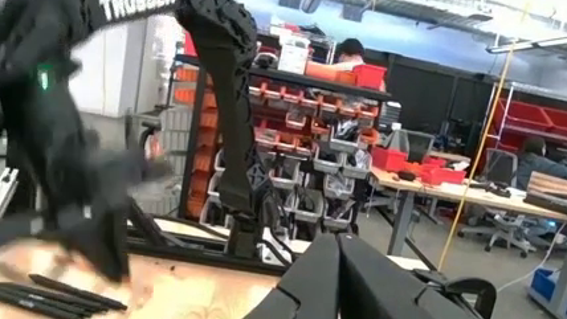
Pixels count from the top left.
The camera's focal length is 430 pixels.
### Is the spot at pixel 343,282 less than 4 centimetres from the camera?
no

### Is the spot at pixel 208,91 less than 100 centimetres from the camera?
no

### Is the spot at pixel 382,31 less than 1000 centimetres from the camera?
yes

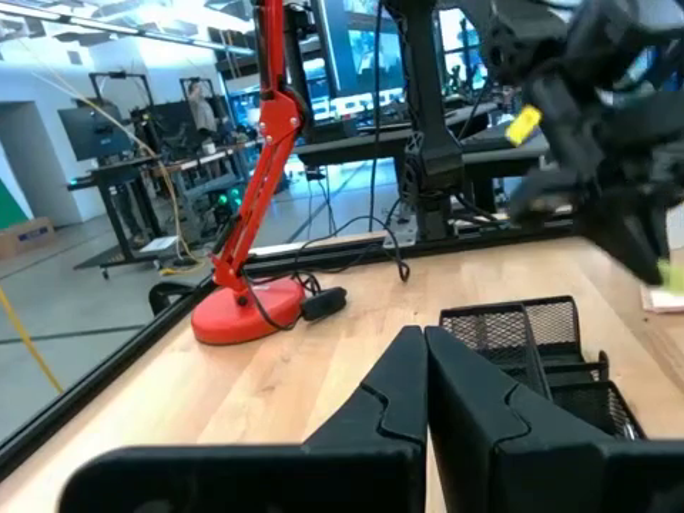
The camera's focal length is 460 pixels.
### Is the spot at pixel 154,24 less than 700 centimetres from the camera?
yes

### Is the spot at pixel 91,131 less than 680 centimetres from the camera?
yes

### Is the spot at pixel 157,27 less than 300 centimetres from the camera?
no

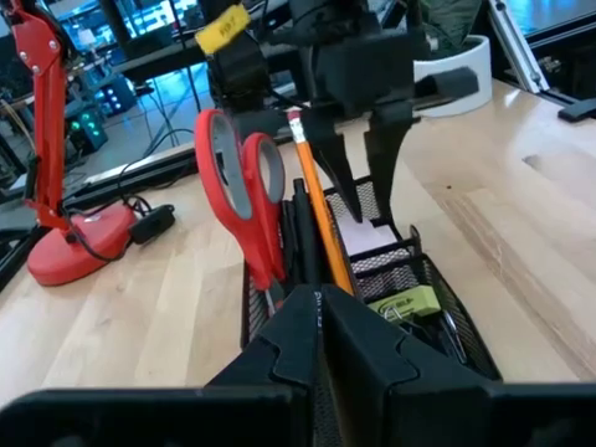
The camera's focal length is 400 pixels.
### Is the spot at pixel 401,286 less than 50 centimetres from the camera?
yes

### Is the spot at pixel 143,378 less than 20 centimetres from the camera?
no

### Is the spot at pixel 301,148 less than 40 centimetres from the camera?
yes

